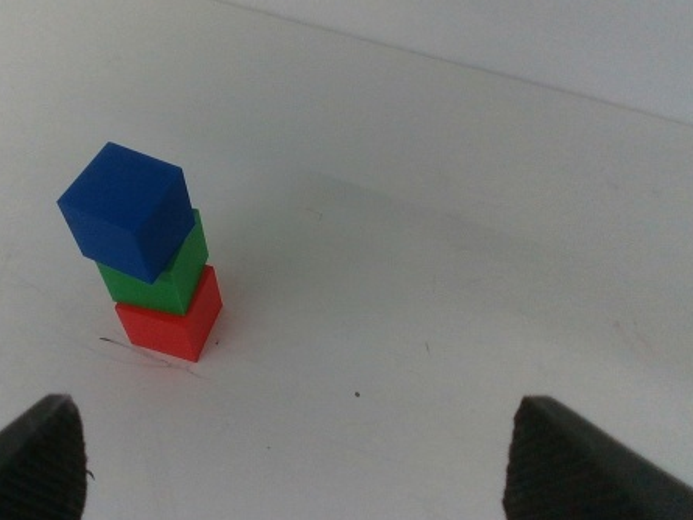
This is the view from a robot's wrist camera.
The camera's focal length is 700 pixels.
Should you shift left or right to be lined up with the red cube located at 175,326? left
Should you shift left or right to be lined up with the blue cube located at 128,207? left
Should you shift left or right to be lined up with the green cube located at 168,268? left
